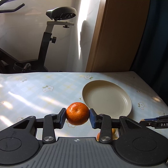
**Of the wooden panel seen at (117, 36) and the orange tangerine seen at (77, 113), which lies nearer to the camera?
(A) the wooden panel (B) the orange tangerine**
B

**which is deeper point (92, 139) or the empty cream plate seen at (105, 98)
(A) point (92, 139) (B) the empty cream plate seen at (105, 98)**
B

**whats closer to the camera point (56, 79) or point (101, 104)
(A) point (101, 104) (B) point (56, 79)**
A

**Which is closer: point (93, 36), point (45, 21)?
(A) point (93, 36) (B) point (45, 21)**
A

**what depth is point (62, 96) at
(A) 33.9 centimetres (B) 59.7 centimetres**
A

